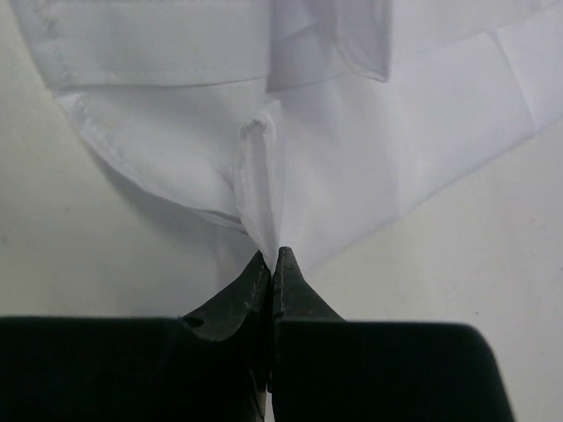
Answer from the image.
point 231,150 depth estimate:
7 in
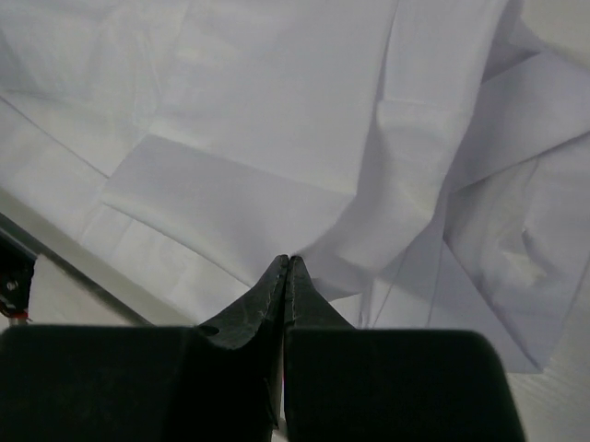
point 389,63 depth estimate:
8 in
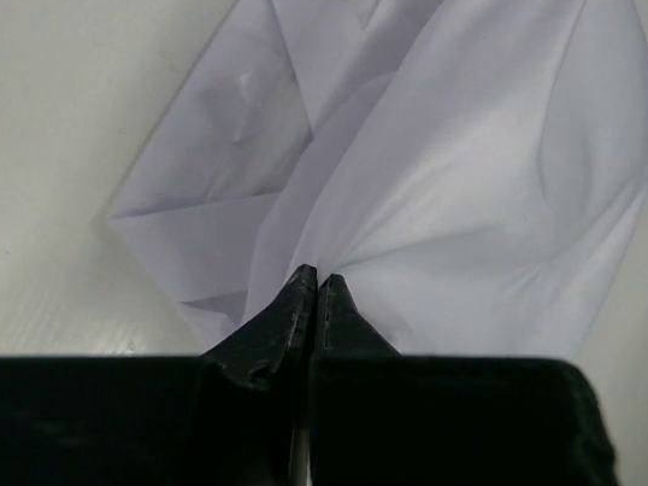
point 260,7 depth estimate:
10 in
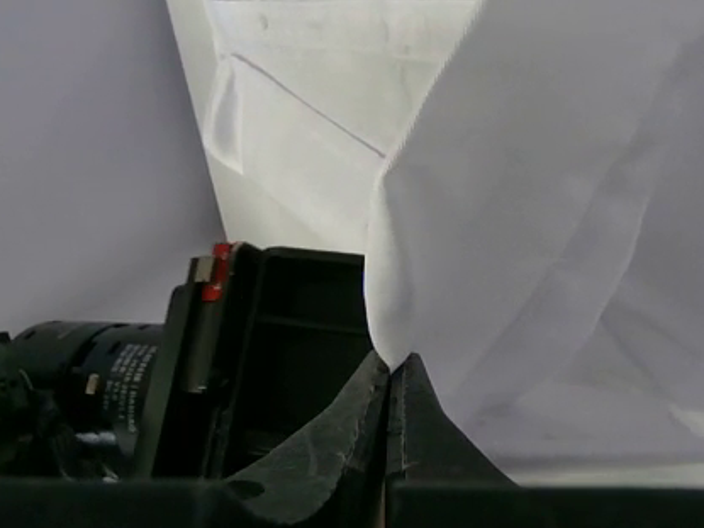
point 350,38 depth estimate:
14 in
